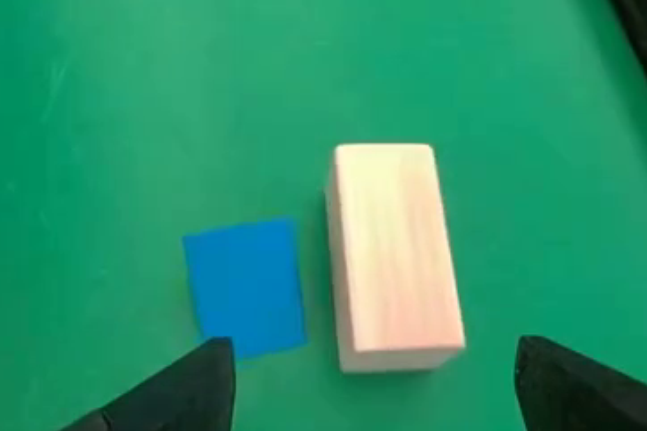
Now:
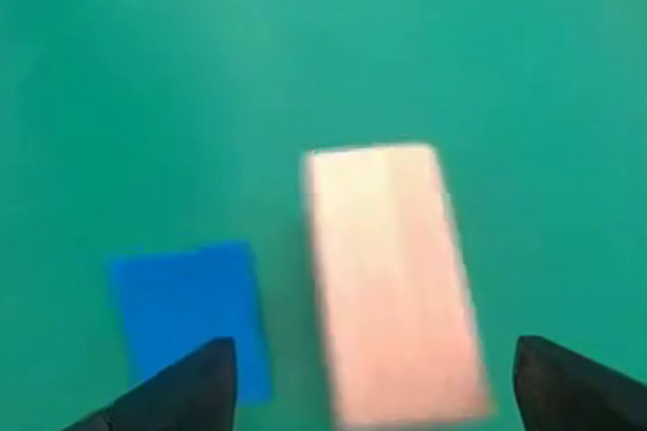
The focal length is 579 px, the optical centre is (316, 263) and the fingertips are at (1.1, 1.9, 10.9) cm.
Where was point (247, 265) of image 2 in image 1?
[287, 237]
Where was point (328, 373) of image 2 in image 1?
[345, 322]
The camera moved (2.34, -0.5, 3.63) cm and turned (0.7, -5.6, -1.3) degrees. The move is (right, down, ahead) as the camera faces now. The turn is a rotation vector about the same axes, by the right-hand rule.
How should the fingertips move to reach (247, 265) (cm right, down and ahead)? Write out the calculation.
Match in image 1: (287, 237)
Lens distortion: small
Without the rotation = (287, 237) rotated by (-0.7, 5.6, 1.3) degrees = (344, 244)
Parallax in x = 344 − 247 = 97 px
Pixels from centre = 344 − 316 = 28 px
Depth = (focal length × move right − pixels from centre × move ahead) / parallax = (579 × 2.34 − 28 × 3.63) / 97 = (1354.86 − 101.64) / 97 = 1253.22 / 97 = 12.9 cm
Right of the camera = (x − centre x) × depth / focal length = (247 − 316) × 12.9 / 579 = -1.5 cm
Down from the camera = (y − centre y) × depth / focal length = (265 − 263) × 12.9 / 579 = 0.0 cm
From the fingertips = (right, down, depth) − fingertips = (-1.5, 0.0, 12.9) − (1.1, 1.9, 10.9) = (-2.6, -1.9, 2.0) cm
Would the fingertips close on that exact spot? no
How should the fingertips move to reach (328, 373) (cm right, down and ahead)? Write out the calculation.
Match in image 1: (345, 322)
Lens distortion: small
Without the rotation = (345, 322) rotated by (-0.7, 5.6, 1.3) degrees = (401, 331)
Parallax in x = 401 − 328 = 73 px
Pixels from centre = 401 − 316 = 85 px
Depth = (focal length × move right − pixels from centre × move ahead) / parallax = (579 × 2.34 − 85 × 3.63) / 73 = (1354.86 − 308.55) / 73 = 1046.31 / 73 = 14.3 cm
Right of the camera = (x − centre x) × depth / focal length = (328 − 316) × 14.3 / 579 = 0.3 cm
Down from the camera = (y − centre y) × depth / focal length = (373 − 263) × 14.3 / 579 = 2.7 cm
From the fingertips = (right, down, depth) − fingertips = (0.3, 2.7, 14.3) − (1.1, 1.9, 10.9) = (-0.8, 0.8, 3.4) cm
Would the fingertips close on that exact spot? no
